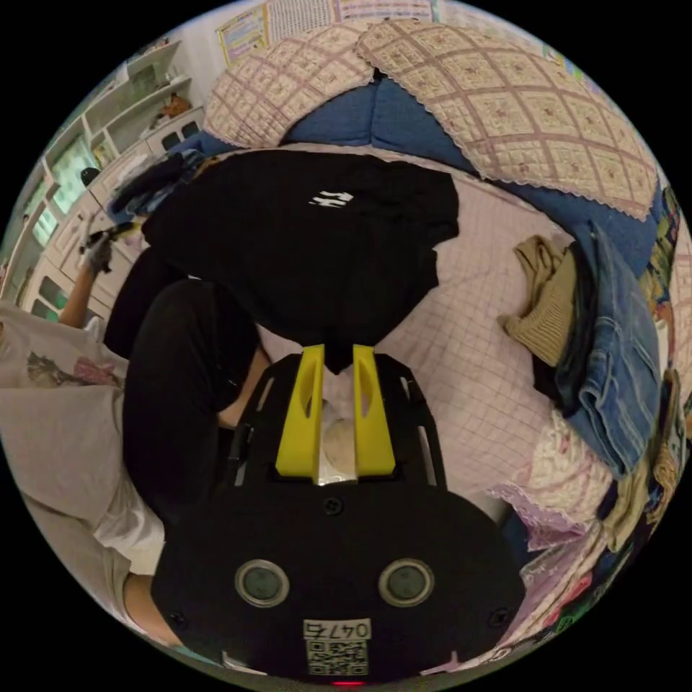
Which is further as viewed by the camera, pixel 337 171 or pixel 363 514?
pixel 337 171

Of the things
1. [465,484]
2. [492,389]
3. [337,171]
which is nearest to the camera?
[492,389]

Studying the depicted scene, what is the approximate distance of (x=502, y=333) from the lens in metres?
0.261

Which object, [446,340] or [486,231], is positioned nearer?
[446,340]

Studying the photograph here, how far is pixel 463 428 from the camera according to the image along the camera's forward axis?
246mm

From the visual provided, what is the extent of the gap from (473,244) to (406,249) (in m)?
0.160

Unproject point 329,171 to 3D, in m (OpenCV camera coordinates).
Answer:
(-0.042, -0.440, 0.385)

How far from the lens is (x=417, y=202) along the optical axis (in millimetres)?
338

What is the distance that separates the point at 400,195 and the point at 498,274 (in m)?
0.254

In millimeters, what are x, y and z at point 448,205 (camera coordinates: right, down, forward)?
(220, -313, 341)

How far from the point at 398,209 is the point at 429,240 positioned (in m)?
0.092

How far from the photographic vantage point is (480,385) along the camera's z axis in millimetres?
243

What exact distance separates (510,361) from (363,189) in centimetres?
44.2

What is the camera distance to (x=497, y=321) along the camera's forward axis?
26.8cm

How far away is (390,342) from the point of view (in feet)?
0.896

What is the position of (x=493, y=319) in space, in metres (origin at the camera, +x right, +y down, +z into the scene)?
(0.231, -0.049, 0.269)

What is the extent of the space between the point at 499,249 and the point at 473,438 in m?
0.363

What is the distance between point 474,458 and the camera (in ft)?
0.821

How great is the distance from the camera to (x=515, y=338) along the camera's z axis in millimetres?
234

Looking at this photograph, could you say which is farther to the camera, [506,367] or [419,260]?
[419,260]

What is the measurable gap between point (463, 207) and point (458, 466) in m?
0.537

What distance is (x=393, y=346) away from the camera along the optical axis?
10.68 inches

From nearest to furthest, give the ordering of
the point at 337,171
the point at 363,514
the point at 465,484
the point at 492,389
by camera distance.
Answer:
the point at 363,514, the point at 492,389, the point at 465,484, the point at 337,171
